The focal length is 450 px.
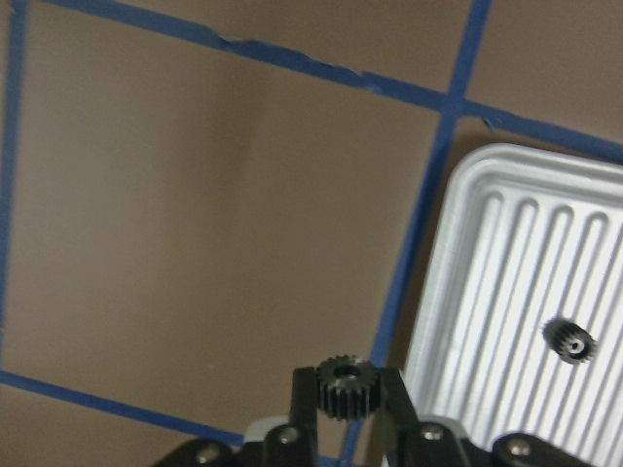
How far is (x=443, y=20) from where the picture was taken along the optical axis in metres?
0.236

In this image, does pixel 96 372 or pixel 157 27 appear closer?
pixel 157 27

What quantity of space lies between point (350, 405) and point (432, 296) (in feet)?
0.467

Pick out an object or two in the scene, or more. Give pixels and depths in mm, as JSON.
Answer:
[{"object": "ribbed whitish tray", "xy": [506, 253], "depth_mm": 261}, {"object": "small black toothed bearing gear", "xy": [341, 386], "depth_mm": 139}]

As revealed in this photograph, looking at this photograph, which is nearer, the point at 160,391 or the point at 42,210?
the point at 42,210

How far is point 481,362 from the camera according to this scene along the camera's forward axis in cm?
27.8

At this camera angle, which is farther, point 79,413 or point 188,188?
point 79,413

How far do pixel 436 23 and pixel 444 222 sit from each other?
0.346ft

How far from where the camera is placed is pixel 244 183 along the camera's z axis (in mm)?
261

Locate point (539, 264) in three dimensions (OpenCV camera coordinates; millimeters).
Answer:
(131, 18, 262)

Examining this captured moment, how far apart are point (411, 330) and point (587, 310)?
0.104 metres

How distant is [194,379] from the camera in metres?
0.293

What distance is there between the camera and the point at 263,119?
0.252 meters

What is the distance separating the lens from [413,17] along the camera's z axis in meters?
0.236

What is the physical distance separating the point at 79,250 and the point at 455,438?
247mm

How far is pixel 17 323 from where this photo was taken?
0.290 meters

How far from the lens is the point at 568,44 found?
236 millimetres

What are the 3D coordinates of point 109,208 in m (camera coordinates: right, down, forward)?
(-0.121, -0.015, 0.269)
